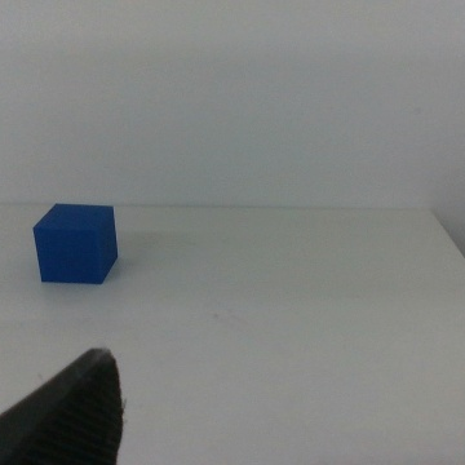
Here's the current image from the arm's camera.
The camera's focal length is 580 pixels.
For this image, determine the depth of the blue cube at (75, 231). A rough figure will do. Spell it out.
Forty-eight centimetres

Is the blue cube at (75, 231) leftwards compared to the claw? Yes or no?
Yes

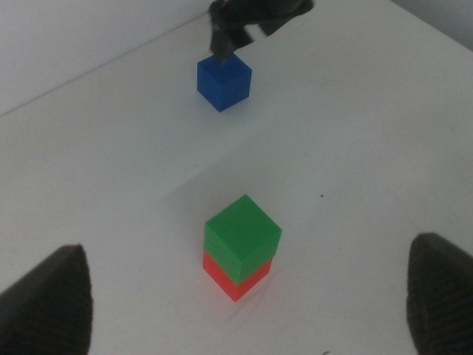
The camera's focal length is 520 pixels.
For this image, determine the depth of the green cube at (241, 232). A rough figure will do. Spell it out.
Forty-eight centimetres

